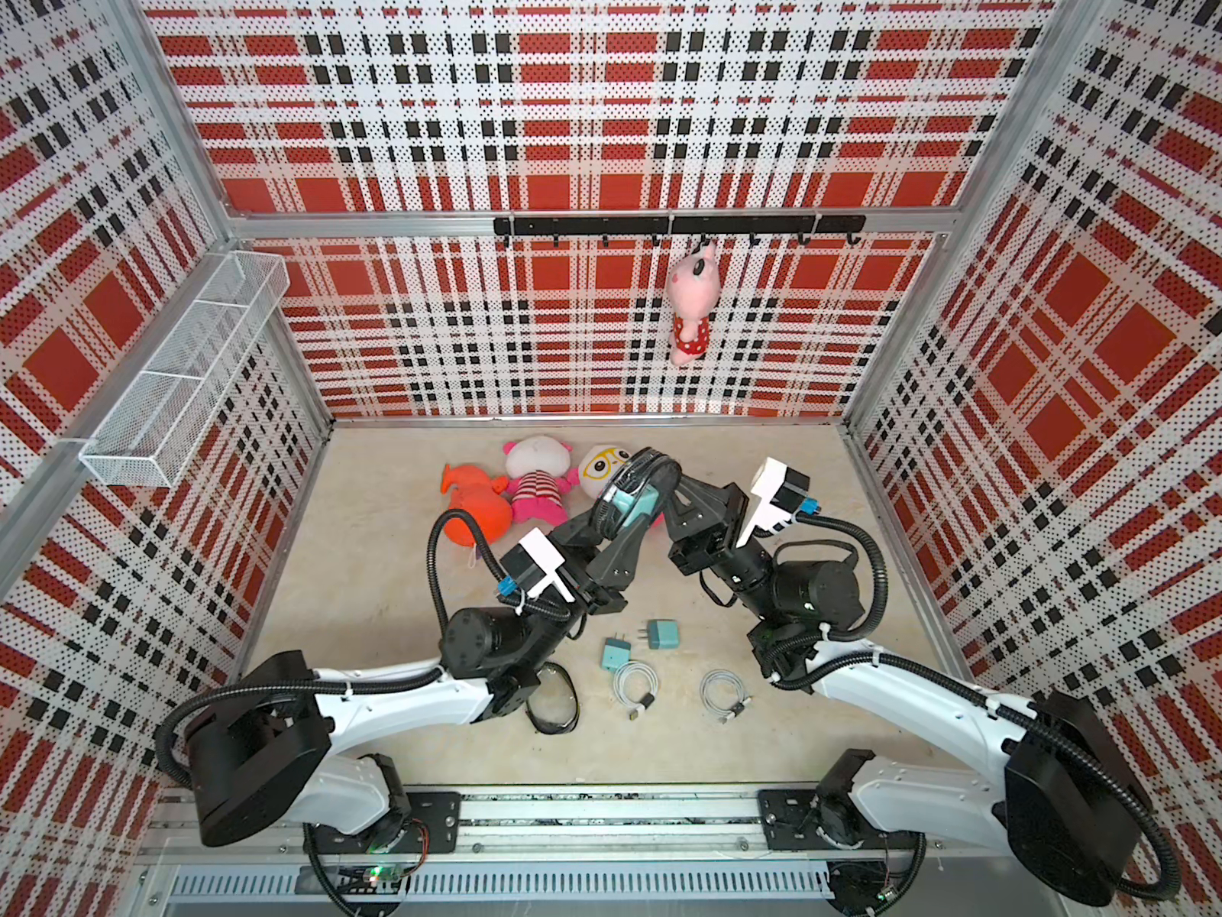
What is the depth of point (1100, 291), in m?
0.699
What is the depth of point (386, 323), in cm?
109.3
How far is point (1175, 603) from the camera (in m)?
0.617
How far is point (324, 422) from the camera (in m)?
1.245
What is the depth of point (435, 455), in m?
1.196
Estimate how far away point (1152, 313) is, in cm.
63.8
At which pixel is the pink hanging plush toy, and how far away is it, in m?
(694, 277), 0.913 m
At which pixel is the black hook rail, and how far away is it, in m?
(591, 225), 0.903 m
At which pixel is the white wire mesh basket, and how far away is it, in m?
(206, 344), 0.814 m
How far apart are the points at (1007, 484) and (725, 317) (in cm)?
54.2
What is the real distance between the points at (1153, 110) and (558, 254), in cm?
76.7
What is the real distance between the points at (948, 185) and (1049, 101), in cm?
14.4
